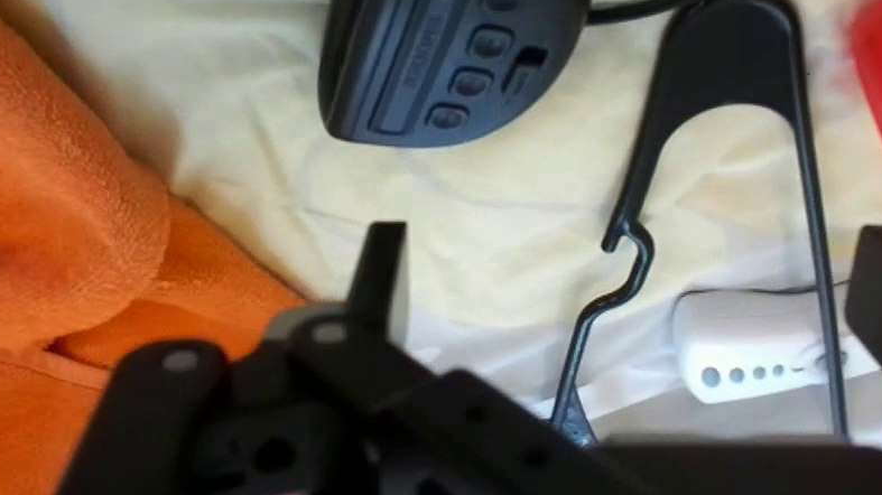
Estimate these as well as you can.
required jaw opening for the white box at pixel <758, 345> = 6.1 centimeters.
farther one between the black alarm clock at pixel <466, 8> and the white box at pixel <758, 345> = The white box.
